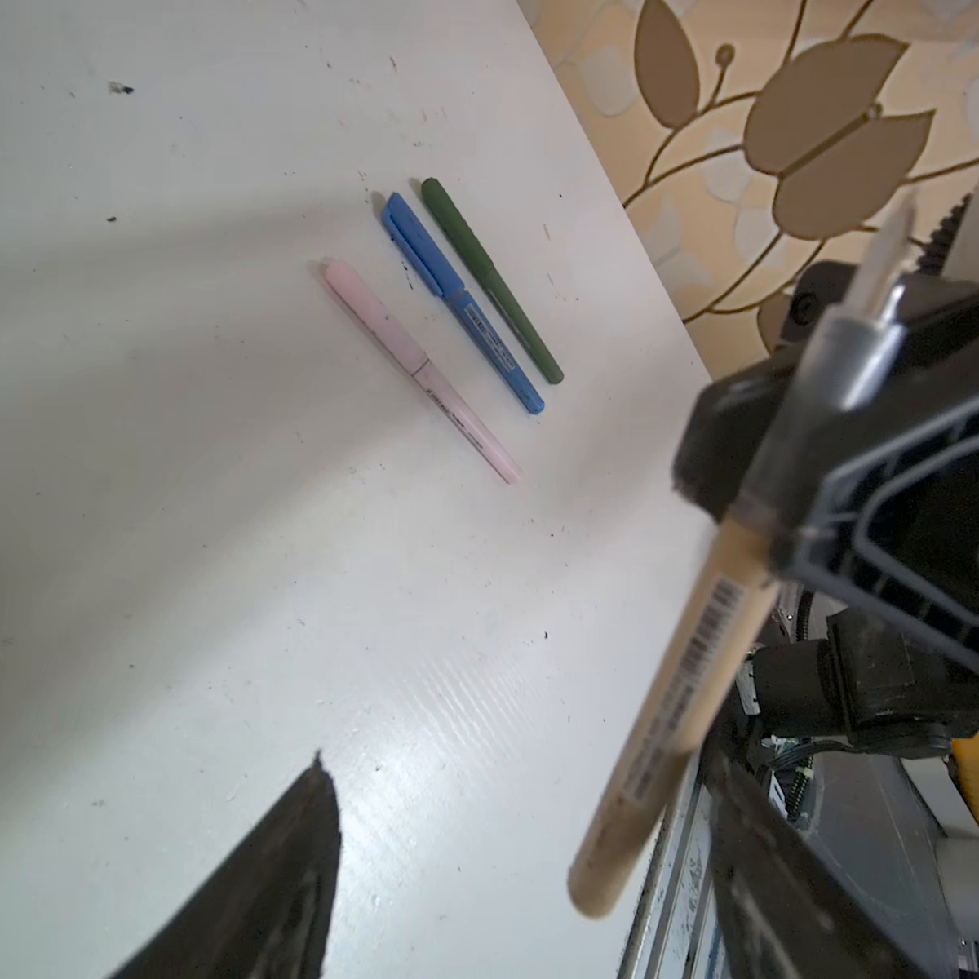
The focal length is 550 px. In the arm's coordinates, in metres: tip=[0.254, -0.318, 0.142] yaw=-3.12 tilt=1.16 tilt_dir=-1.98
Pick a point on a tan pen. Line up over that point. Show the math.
Tan pen: at (676, 677)
Spot straight below the gripper: (240, 816)
Offset right in the image ≈ 0.002 m
Offset up in the image ≈ 0.016 m
Image right, in the arm's axes = (cos(yaw), sin(yaw)) = (cos(-3.12), sin(-3.12)) = (-1.000, -0.022)
Image up, in the arm's axes = (-sin(yaw), cos(yaw)) = (0.022, -1.000)
Move = offset right × image right + offset up × image up = 0.002 × (-1.000, -0.022) + 0.016 × (0.022, -1.000) = (-0.002, -0.016) m
Goal = tip + move = (0.254, -0.318) + (-0.002, -0.016) = (0.252, -0.334) m
Distance to move = √((-0.002)² + (-0.016)²) = 0.016 m
Lined up to begin with (within 0.02 m)? 0.016 < 0.02, so yes
